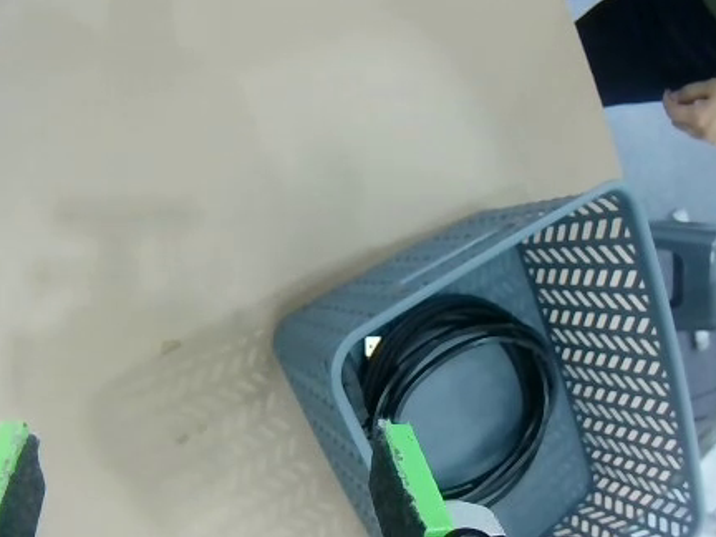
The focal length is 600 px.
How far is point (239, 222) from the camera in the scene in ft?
1.217

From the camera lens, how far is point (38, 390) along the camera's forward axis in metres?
0.356

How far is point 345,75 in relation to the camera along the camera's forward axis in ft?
1.217

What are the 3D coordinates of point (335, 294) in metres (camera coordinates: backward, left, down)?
(-0.352, 0.013, 0.015)

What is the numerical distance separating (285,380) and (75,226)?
16.9 centimetres

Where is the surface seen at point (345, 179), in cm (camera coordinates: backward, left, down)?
(-36.9, 0.8, -5.5)

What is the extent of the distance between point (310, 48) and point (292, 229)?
11.8cm

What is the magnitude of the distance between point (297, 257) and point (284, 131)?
8.0 centimetres

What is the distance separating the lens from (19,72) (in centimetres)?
34.3

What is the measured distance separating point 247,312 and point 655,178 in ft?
4.941

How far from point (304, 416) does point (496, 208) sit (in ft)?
0.576

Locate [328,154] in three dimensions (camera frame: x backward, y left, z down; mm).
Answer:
(-370, 18, -70)

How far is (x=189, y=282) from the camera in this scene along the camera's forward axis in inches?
14.60

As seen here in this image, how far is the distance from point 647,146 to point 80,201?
1.566m

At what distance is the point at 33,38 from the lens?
34.3 centimetres

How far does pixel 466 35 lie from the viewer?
0.369 m

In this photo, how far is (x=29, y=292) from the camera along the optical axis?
1.165 ft

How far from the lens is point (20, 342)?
1.157 feet
